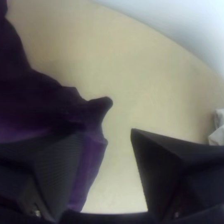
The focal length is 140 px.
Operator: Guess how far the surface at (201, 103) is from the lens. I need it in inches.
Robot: 9.5 in.
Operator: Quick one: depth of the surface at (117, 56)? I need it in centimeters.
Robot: 25.3 cm from the camera.
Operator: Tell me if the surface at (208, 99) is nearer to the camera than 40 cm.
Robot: Yes.
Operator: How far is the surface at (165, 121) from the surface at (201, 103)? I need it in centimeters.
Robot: I get 9.4 cm.
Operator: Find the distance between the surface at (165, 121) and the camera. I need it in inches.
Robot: Somewhere near 8.9 in.
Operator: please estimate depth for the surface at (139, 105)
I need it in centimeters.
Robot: Its depth is about 22.9 cm.
